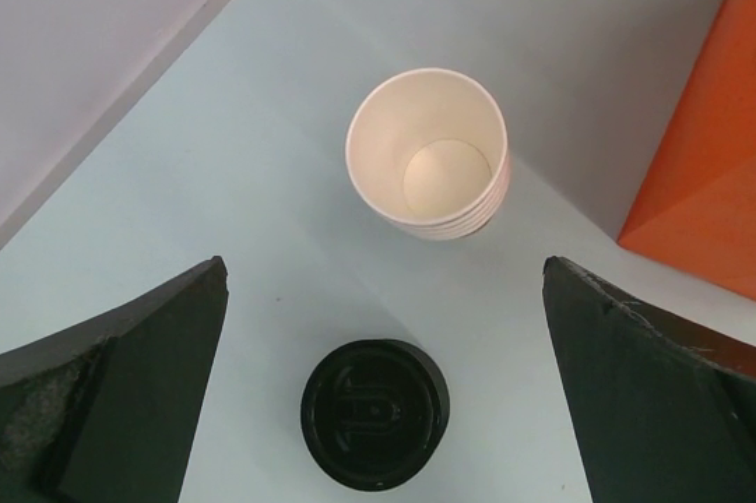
Lining my fingers up with the cup at pixel (429,164) takes a sideways move of 1.2 inches right.
The axial distance from the jaws to the black lid at pixel (376,397) is 1.9 inches.
The distance from the camera to the cup at pixel (429,164) is 15.0 inches.
